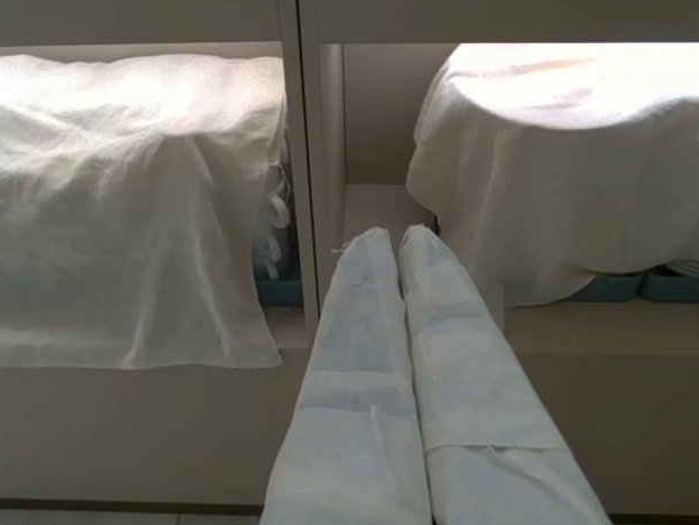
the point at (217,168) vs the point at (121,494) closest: The point at (217,168).
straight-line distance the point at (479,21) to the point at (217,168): 36.6 cm.
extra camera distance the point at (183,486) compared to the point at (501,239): 23.8 cm.
